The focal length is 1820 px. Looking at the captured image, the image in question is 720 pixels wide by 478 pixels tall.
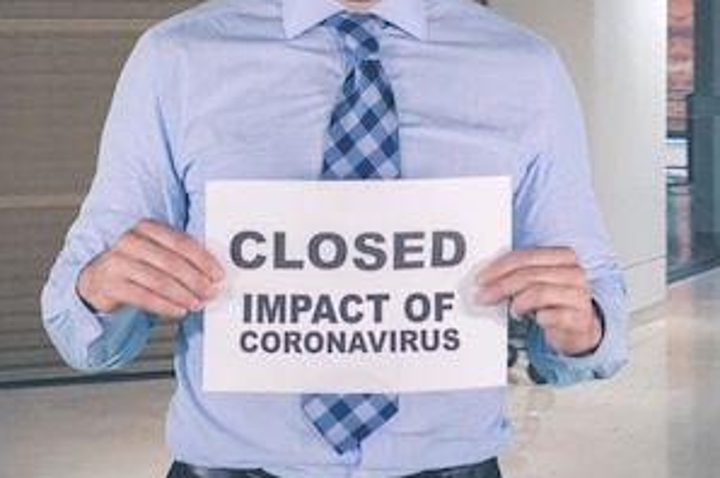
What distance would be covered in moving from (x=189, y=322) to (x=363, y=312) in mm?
192

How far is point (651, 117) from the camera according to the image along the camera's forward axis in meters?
10.5

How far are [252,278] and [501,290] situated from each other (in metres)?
0.24

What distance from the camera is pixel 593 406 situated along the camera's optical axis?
7.87m

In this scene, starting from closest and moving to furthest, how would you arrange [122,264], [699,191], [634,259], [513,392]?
[122,264] → [513,392] → [634,259] → [699,191]

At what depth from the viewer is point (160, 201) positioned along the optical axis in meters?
1.88

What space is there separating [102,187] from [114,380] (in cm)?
675

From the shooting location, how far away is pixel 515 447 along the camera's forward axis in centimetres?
700

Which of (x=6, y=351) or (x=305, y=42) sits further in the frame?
(x=6, y=351)

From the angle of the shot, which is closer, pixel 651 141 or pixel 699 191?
pixel 651 141

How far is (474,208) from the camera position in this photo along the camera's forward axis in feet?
5.81

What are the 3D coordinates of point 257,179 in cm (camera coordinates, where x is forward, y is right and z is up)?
(182, -10, 6)

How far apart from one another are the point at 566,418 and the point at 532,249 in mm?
5916

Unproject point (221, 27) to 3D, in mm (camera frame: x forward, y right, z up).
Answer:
(1877, -144, 219)

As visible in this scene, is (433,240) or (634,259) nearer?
(433,240)

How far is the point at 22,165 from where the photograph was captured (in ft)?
27.3

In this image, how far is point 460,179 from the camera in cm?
176

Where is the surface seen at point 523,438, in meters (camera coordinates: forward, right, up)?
(7.17, 0.64, -0.78)

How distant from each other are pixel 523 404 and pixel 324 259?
624cm

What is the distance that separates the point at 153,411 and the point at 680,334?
342 centimetres

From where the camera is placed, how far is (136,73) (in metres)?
1.86

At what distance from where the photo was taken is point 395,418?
1.83 meters

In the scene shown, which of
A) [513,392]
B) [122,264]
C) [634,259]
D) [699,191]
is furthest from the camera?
[699,191]
